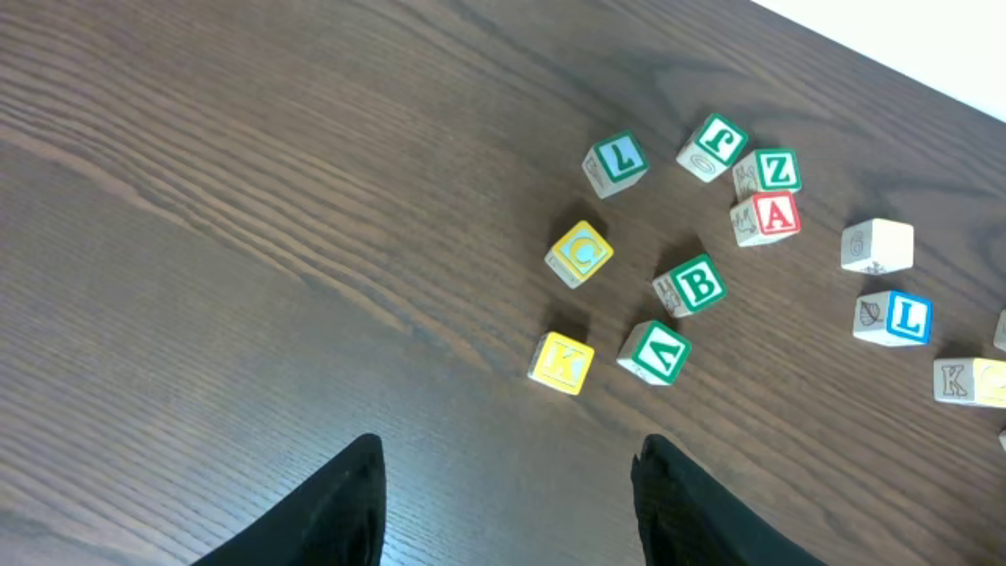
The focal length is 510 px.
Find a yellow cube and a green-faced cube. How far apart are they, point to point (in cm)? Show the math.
Yellow cube: at (563, 356), depth ≈ 30.9 cm
Green-faced cube: at (616, 164), depth ≈ 33.4 cm
Gap in the image plane ≈ 12.8 cm
Depth gap = 33.4 − 30.9 = 2.5 cm
Distance = √(gap in the image plane² + depth gap²) = √(12.8² + 2.5²) = 13.0 cm
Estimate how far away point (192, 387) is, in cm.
31.4
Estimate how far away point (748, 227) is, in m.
0.349
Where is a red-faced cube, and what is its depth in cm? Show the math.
Position in the image: (763, 217)
Edges: (759, 194), (771, 243)
Size in pixels = √((771 − 759)² + (243 − 194)²) = 50 px
Physical size ≈ 3.4 cm
Distance = focal length × physical size / size in pixels = 510 × 3.4 / 50 = 34.7 cm
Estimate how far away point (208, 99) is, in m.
0.348
